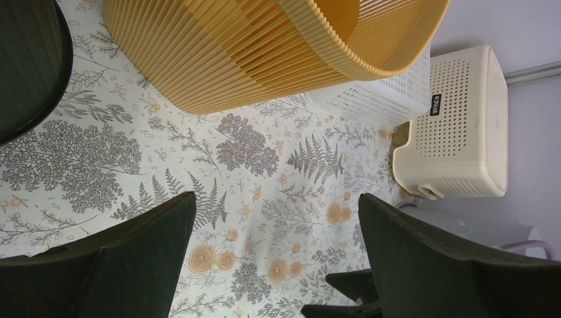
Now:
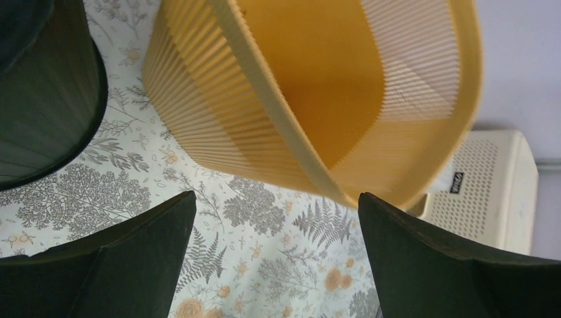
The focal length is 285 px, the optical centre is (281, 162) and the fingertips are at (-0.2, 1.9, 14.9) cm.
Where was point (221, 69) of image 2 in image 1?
out of view
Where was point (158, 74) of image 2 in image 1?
[127, 13]
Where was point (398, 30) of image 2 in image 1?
out of view
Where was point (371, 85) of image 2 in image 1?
out of view
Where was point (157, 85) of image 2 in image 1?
[128, 26]
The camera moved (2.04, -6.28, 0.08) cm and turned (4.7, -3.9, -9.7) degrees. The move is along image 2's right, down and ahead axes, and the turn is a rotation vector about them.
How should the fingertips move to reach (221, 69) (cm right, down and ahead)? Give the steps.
Match in image 1: out of view, so can't triangulate
Depth by eye: about 17.3 cm
Right of the camera = (x - centre x) * depth / focal length = (221 - 281) * 17.3 / 285 = -3.6 cm
Down from the camera = (y - centre y) * depth / focal length = (69 - 162) * 17.3 / 285 = -5.6 cm
From the fingertips = (right, down, depth) - fingertips = (-3.6, -5.6, 17.3) - (-0.2, 1.9, 14.9) = (-3.4, -7.5, 2.4) cm
Would the fingertips close on that exact spot? no
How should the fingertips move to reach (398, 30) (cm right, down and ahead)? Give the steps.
Match in image 1: out of view, so can't triangulate
Depth by eye: about 31.3 cm
Right of the camera: about 13.0 cm
Down from the camera: about -14.6 cm
From the fingertips = (right, down, depth) - fingertips = (13.0, -14.6, 31.3) - (-0.2, 1.9, 14.9) = (13.2, -16.5, 16.4) cm
Would the fingertips close on that exact spot? no
